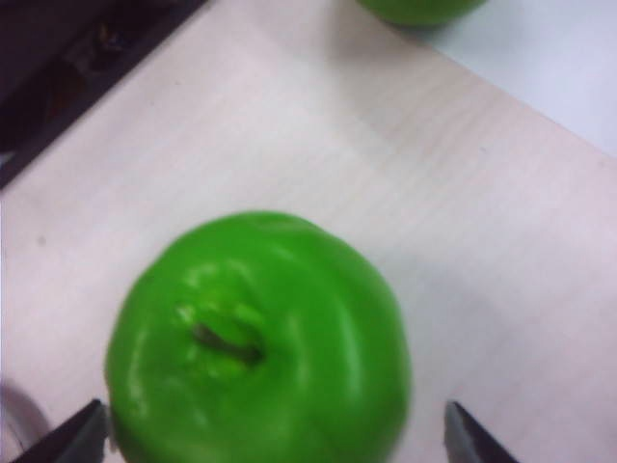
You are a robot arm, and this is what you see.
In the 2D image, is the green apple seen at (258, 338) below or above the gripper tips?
Above.

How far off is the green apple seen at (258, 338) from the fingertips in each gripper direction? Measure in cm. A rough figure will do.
0cm left, 1cm up, 1cm forward.

